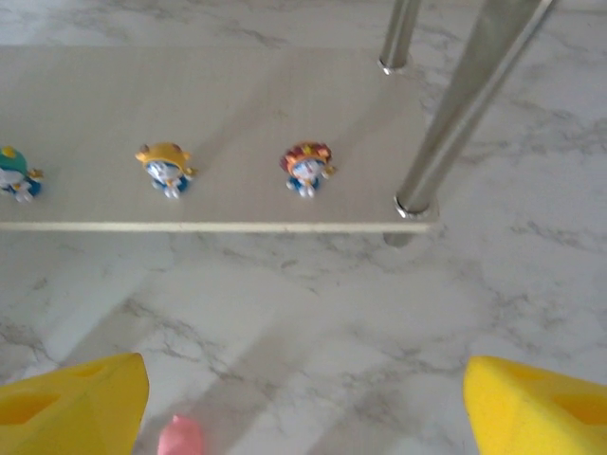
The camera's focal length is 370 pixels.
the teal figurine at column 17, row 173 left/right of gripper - Left
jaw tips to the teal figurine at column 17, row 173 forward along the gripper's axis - 20 centimetres
